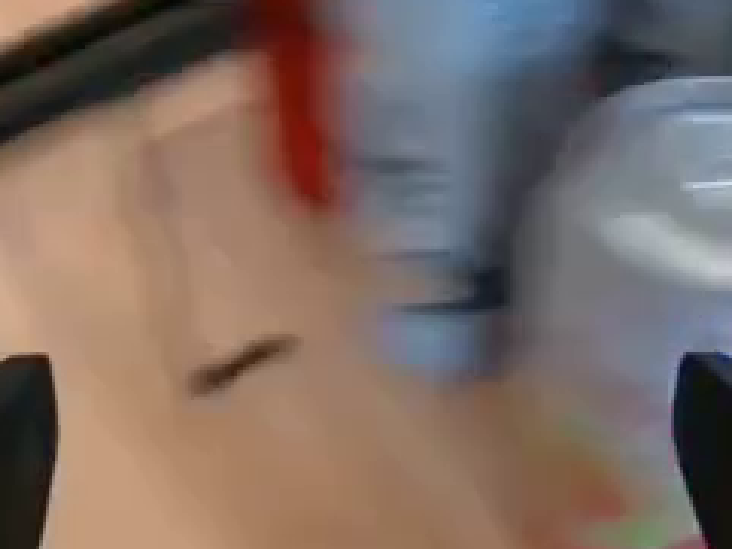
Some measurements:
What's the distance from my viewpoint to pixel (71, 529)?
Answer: The camera sees pixel (71, 529) at a depth of 41.9 centimetres.
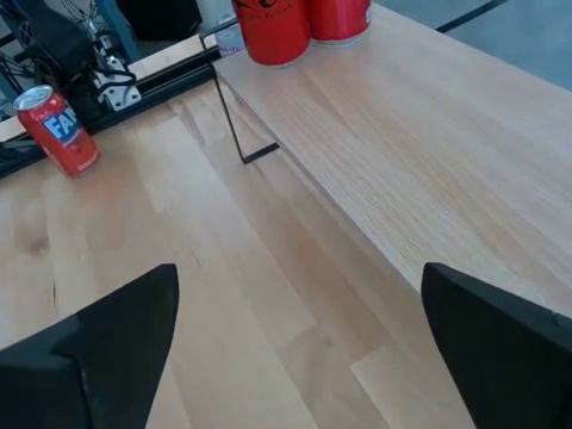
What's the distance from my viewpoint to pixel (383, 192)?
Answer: The camera sees pixel (383, 192) at a depth of 25.9 centimetres.
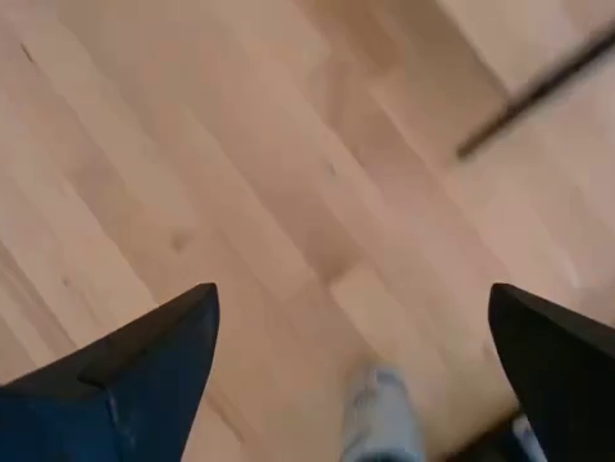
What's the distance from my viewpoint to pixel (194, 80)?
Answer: The camera sees pixel (194, 80) at a depth of 40.5 centimetres.
